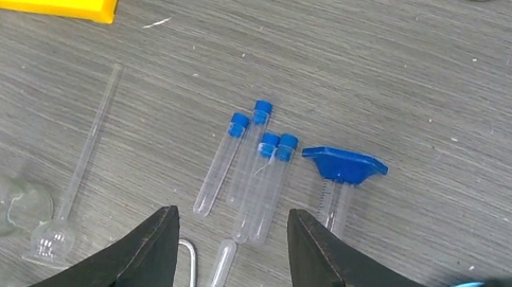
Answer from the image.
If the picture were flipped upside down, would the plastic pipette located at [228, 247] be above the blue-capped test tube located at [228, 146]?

yes

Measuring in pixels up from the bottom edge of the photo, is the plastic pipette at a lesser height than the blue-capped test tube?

yes

